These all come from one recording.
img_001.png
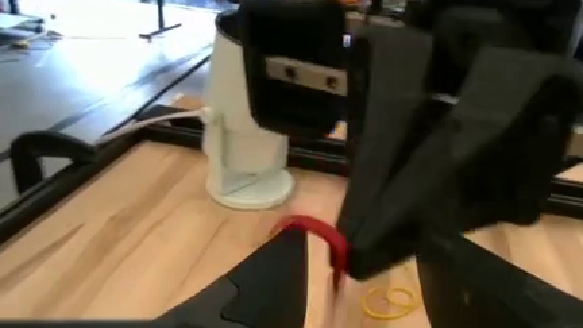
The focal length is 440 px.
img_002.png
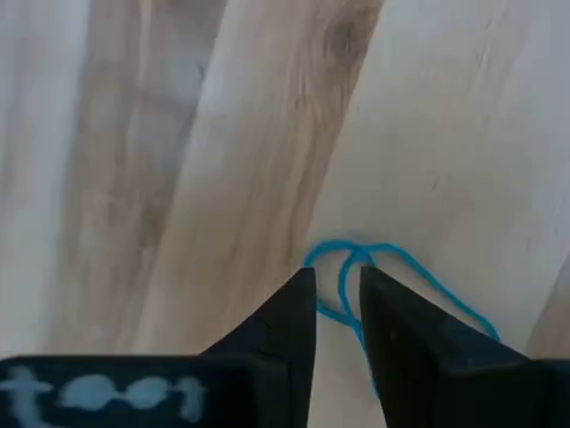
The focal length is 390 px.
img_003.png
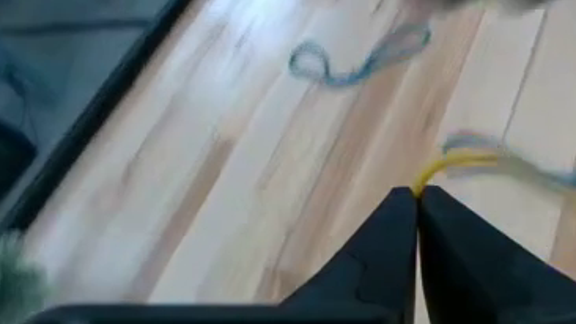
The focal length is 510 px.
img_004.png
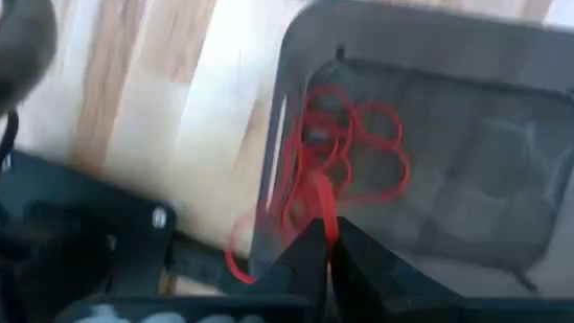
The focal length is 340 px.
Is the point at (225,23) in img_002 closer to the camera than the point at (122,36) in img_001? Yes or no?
yes

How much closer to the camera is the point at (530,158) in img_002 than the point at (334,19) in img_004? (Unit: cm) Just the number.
9.4

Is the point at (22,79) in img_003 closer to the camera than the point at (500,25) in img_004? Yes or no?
no

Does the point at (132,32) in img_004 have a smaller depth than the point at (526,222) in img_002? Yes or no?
no

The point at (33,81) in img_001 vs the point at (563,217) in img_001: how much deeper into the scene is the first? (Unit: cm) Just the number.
258.7

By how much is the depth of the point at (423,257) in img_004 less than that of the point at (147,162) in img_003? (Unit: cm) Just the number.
27.1

